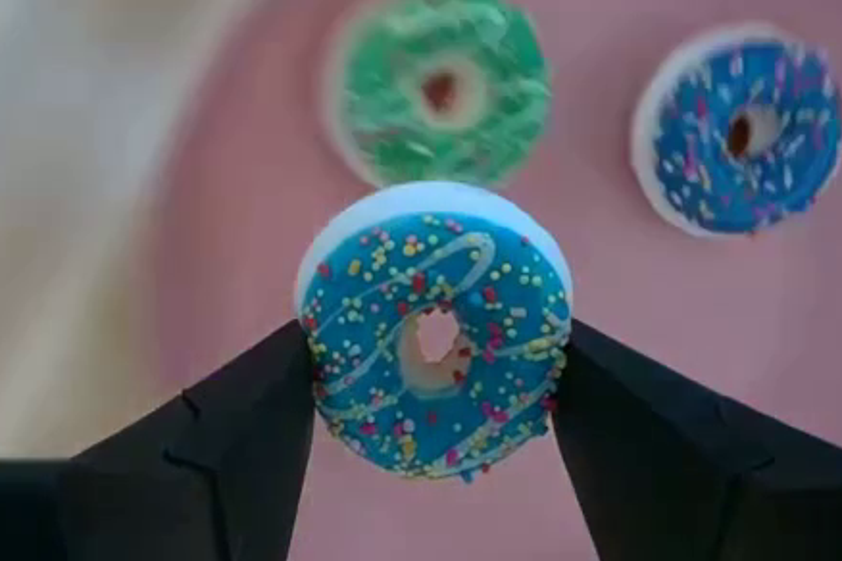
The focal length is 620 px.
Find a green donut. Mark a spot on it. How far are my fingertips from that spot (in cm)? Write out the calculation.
Where the fingertips would meet: at (437, 349), depth ≈ 11.0 cm
Green donut: at (437, 100), depth ≈ 13.5 cm
Ahead = object depth − fingertip depth = 13.5 − 11.0 = 2.5 cm
Right of the fingertips ≈ 0.2 cm
Down from the fingertips ≈ -4.9 cm
Straight-line distance = √(ahead² + right² + down²) = √(2.5² + 0.2² + (-4.9)²) = 5.5 cm
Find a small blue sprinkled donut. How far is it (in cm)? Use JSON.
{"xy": [433, 250], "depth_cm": 8.7}
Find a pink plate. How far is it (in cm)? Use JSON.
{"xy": [821, 317], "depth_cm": 16.6}
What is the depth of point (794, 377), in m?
0.168
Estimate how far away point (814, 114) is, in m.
0.144
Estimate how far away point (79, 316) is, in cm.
15.2
